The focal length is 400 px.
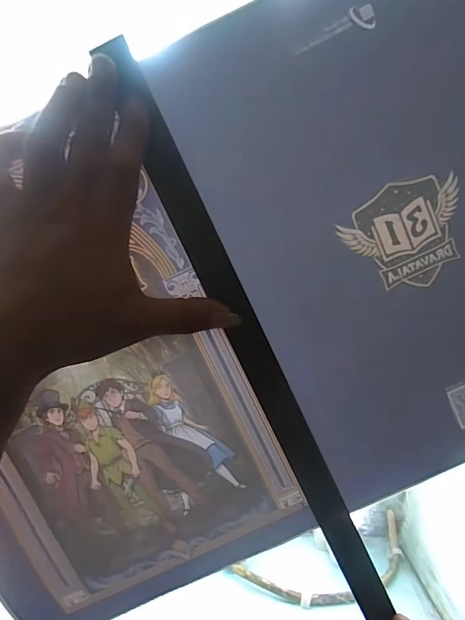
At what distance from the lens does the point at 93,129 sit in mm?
245

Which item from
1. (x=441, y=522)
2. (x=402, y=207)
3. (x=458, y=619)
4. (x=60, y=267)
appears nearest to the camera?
(x=60, y=267)

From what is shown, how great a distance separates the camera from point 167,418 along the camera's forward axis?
26.6cm

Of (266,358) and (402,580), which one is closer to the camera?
(266,358)

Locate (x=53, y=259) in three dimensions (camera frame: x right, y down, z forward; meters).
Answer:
(-0.096, -0.026, 0.226)

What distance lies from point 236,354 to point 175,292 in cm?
5.6

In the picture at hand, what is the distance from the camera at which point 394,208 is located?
0.831ft

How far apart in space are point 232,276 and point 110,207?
8.1 cm

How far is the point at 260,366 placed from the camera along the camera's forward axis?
26.2 centimetres

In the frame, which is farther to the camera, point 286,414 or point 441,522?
point 441,522

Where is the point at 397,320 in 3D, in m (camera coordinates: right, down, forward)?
(0.162, 0.012, 0.386)

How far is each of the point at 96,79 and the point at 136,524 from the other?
0.279 meters

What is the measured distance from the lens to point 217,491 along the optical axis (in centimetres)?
26.8

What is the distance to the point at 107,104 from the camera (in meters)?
0.249

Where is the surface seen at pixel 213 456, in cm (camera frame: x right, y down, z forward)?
(-1.3, 10.1, 26.7)

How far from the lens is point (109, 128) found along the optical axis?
0.247 metres

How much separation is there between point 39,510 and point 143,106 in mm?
267

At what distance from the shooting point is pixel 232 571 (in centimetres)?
39.3

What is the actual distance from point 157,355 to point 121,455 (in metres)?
0.073

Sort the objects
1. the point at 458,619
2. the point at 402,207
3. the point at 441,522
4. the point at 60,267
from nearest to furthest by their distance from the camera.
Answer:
1. the point at 60,267
2. the point at 402,207
3. the point at 458,619
4. the point at 441,522

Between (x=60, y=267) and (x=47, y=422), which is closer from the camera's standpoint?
(x=60, y=267)

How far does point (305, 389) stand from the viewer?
43.0cm

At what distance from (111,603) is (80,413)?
0.149 metres
